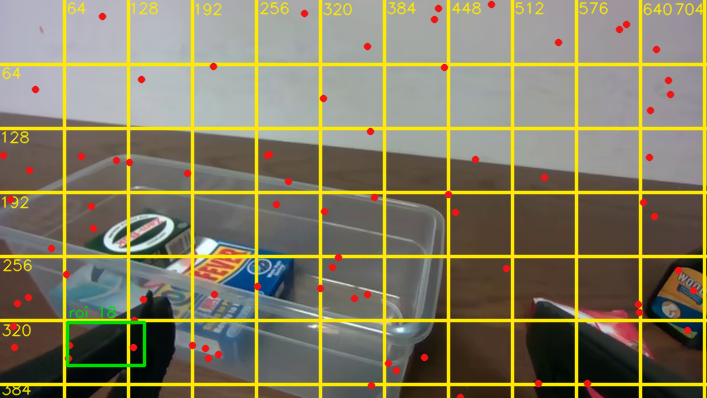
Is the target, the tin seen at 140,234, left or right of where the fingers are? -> Left
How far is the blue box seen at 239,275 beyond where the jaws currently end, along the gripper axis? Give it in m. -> About 0.175 m
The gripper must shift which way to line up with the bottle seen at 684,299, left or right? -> Right
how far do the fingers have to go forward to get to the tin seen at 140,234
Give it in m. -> About 0.196 m
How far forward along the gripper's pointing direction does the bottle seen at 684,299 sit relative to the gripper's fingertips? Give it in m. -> About 0.159 m
